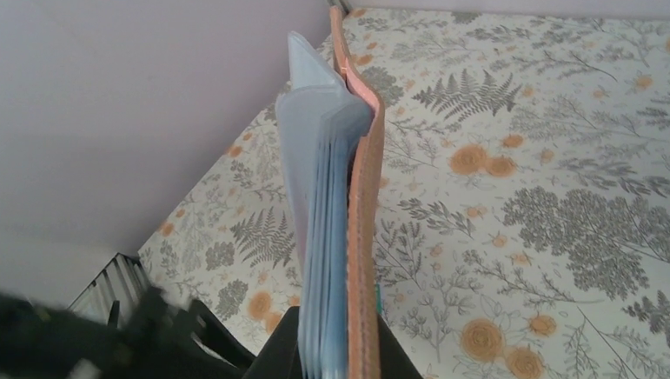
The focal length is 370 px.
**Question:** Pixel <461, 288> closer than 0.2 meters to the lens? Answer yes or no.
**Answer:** no

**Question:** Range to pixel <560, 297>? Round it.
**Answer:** It's 0.35 meters away.

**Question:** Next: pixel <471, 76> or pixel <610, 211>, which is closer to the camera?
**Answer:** Going with pixel <610, 211>.

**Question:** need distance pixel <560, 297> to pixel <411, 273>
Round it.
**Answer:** Roughly 0.15 meters.

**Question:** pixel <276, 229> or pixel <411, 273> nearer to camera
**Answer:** Pixel <411, 273> is closer to the camera.

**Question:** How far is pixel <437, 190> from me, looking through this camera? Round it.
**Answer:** Its depth is about 0.48 meters.

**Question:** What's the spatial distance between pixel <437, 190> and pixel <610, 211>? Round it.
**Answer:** About 0.18 meters apart.

